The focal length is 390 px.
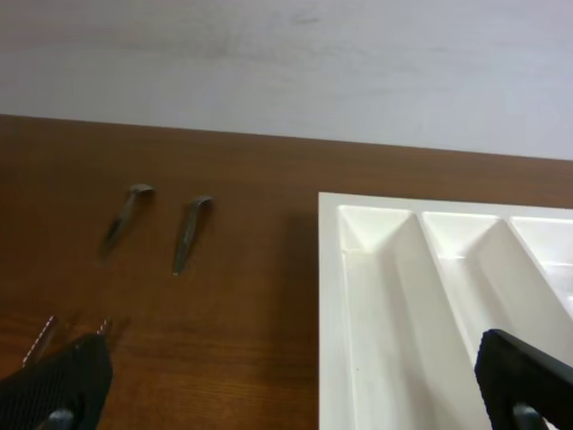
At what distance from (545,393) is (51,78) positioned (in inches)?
28.60

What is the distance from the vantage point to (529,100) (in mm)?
556

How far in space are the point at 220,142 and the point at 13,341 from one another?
1.244ft

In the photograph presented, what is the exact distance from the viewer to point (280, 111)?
0.603 metres

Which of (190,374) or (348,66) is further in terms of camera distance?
(348,66)

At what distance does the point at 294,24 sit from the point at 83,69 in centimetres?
33.0

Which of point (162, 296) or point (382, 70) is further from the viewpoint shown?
point (382, 70)

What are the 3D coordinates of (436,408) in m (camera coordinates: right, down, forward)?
(0.097, 0.126, 0.249)

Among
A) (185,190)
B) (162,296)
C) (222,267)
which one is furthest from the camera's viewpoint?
(185,190)

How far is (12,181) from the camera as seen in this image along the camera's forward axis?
18.57 inches

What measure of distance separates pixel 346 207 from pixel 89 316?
0.230m

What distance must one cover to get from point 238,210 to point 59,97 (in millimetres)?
406

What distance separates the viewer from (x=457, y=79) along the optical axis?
55.3 centimetres

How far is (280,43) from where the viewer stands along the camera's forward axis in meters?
0.553

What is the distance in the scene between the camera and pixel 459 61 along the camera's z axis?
54.0cm

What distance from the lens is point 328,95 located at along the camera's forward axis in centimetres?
58.4

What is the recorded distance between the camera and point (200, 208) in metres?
0.439

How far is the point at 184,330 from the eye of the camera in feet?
0.977

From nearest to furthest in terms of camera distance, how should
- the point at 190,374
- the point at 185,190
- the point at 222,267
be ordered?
the point at 190,374 → the point at 222,267 → the point at 185,190

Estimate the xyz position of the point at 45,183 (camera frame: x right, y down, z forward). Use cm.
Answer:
(-28.9, -3.8, 47.2)

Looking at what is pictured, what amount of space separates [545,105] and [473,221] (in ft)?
1.094

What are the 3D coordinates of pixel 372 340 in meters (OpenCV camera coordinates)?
(0.066, 0.096, 0.295)

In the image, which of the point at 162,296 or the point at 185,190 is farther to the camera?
the point at 185,190
